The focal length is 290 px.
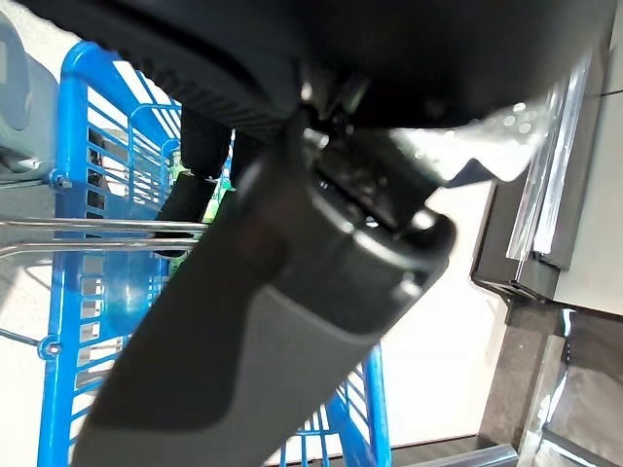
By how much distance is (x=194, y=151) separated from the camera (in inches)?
5.57

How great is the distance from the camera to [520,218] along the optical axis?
87.6cm

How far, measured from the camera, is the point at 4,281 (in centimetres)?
37.6

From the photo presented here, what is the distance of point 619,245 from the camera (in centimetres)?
90.2

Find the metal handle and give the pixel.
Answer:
[88, 246]
